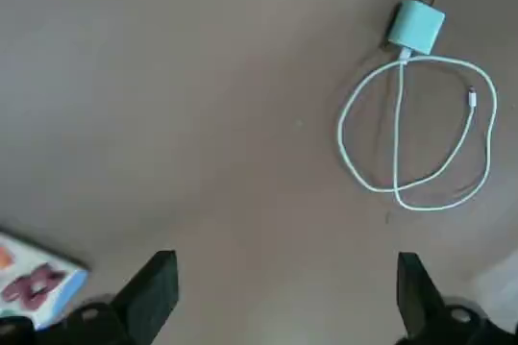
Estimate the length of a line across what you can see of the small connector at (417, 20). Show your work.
True size ≈ 4.4 cm
Endpoints: (398, 13), (439, 28)
Apparent size = √((439 − 398)² + (28 − 13)²) = 44 px
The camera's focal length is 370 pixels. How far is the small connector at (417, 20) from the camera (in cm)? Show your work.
Distance from the camera = focal length × true size / apparent size = 370 × 4.4 / 44 = 37.0 cm
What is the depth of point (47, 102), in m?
0.326
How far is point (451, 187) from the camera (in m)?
0.471
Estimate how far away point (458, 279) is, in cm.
53.2
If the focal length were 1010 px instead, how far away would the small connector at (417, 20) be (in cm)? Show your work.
Distance from the camera = focal length × true size / apparent size = 1010 × 4.4 / 44 = 101.0 cm
